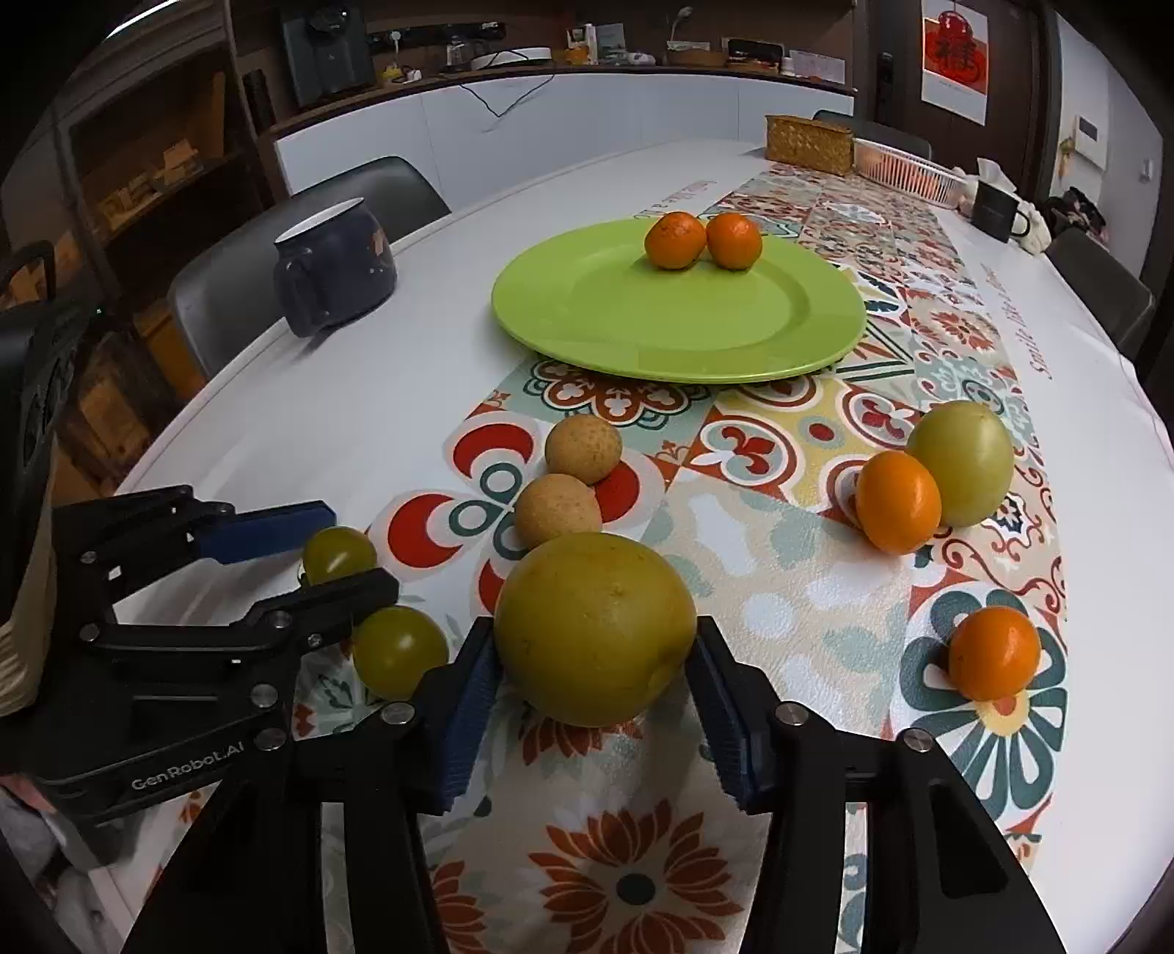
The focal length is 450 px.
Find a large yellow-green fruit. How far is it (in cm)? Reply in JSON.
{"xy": [593, 617], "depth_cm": 9.2}
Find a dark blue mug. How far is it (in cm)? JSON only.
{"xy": [336, 269], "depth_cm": 25.5}
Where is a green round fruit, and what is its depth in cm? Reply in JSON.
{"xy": [397, 643], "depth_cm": 11.5}
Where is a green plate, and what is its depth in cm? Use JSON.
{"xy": [585, 296], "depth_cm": 25.7}
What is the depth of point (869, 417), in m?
0.183
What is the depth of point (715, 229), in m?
0.249
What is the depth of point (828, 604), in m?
0.133
